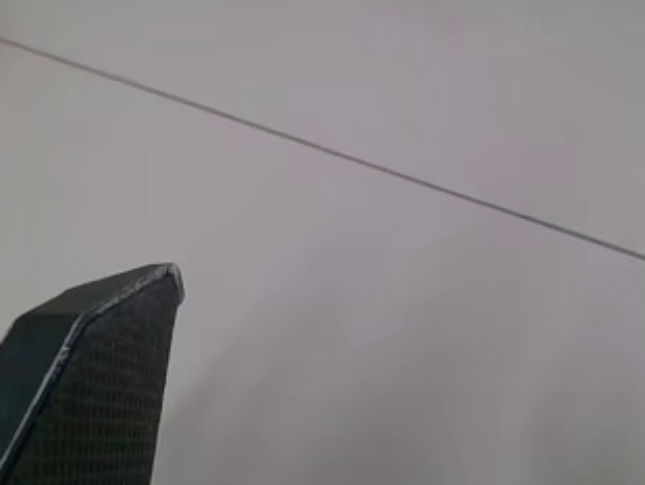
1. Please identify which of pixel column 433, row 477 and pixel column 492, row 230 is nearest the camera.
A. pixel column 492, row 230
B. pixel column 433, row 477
B
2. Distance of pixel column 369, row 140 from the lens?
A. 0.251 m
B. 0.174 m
A
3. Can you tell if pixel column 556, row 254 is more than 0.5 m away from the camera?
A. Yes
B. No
B
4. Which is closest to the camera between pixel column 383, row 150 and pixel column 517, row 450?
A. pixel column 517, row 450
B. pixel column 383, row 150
A
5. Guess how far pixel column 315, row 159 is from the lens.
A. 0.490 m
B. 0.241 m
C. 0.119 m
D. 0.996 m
B
